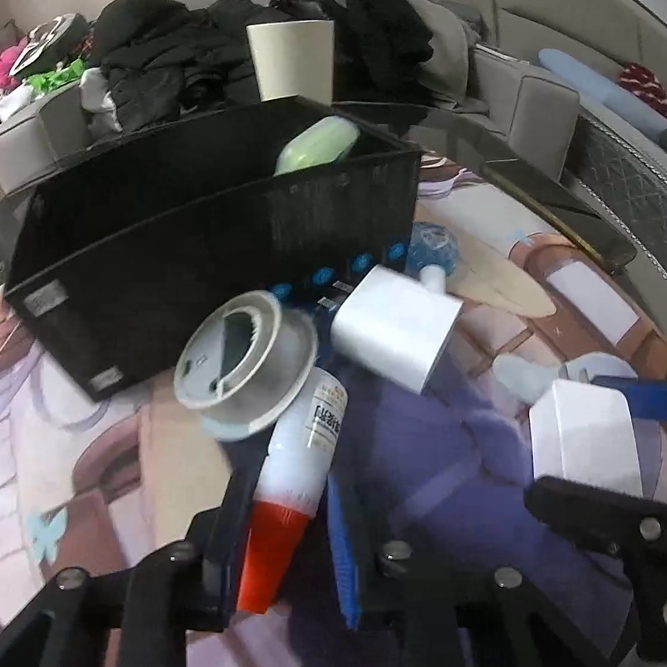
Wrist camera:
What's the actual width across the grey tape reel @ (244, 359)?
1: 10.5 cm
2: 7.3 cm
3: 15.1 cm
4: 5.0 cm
4
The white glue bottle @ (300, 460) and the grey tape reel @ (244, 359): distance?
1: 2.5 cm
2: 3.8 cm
2
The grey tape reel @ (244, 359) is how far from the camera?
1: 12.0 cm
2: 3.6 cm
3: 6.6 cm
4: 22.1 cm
1
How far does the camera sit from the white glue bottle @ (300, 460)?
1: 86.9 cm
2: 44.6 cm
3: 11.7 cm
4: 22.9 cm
3
